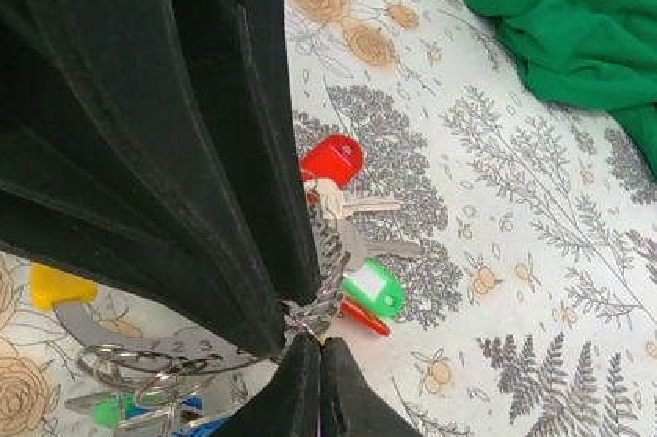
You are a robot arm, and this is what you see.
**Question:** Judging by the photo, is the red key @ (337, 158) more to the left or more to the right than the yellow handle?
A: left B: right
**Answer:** B

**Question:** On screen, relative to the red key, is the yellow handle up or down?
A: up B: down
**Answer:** B

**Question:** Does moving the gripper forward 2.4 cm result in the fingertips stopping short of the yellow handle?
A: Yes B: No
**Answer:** A

